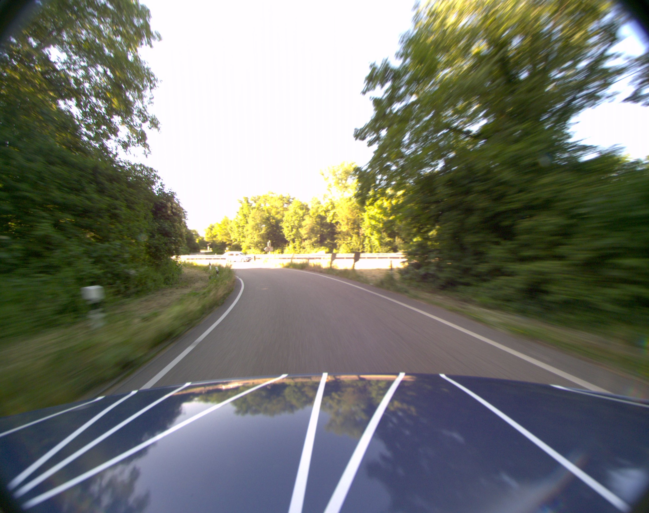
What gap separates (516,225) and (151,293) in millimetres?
14408

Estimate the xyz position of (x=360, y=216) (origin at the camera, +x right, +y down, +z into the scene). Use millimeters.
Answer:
(10737, -13157, 70155)

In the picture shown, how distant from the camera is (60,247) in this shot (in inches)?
282

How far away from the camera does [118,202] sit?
385 inches

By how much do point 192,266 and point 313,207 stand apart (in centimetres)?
5329

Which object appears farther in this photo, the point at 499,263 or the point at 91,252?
the point at 91,252

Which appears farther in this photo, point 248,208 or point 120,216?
point 248,208

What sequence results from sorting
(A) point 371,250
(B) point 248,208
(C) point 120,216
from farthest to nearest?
(B) point 248,208 → (A) point 371,250 → (C) point 120,216

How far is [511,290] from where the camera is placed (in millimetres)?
5198

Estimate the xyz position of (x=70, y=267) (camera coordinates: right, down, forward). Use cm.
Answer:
(-790, 25, 705)

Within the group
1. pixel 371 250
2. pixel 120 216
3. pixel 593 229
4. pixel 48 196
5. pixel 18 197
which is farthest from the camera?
pixel 371 250

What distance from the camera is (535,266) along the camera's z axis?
5628 millimetres

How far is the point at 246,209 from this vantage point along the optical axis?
260ft

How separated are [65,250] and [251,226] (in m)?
65.1

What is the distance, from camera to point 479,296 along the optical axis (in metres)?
6.80

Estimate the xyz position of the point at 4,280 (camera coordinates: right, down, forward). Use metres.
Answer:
(-8.47, 0.55, 6.01)

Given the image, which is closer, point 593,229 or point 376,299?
point 593,229

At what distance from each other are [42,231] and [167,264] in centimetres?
942

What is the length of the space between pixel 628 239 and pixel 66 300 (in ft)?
41.0

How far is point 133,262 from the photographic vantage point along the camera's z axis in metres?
11.4

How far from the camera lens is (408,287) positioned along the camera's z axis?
1155cm

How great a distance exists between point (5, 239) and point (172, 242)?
718cm

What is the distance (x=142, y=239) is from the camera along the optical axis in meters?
11.7
